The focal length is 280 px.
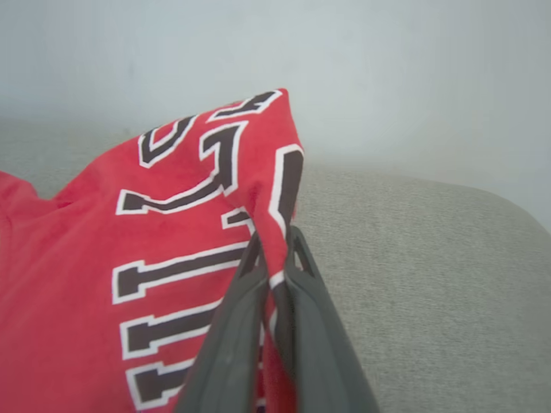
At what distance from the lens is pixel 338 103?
0.367 metres

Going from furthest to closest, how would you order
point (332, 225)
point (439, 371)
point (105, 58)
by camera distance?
point (105, 58)
point (332, 225)
point (439, 371)

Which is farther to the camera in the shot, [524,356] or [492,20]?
[492,20]

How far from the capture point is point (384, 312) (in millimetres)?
150

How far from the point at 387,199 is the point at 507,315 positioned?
0.361 feet

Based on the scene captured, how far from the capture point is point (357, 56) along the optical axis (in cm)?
32.9

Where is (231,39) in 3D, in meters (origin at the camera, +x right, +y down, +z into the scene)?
(-0.049, -0.189, 0.334)

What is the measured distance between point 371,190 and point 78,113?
42.3 cm

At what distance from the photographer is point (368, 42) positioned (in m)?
0.318

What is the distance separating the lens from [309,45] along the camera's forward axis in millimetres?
328

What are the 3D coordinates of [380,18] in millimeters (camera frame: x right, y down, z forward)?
(110, -198, 302)

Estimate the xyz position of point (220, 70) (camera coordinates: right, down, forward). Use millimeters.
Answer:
(-66, -165, 358)

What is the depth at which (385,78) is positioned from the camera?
1.117ft

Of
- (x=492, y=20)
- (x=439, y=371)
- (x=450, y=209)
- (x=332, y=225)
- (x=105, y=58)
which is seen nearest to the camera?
(x=439, y=371)

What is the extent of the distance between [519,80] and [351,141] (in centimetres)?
20.6

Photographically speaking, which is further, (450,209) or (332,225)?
(450,209)

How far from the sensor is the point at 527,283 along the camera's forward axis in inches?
6.88

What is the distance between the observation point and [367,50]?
32.3 centimetres

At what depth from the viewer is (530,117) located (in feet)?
1.160

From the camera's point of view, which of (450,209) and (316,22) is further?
(316,22)

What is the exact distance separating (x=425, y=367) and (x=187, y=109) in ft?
1.283

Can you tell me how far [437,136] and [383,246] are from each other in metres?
0.275

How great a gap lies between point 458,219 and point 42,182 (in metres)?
0.314
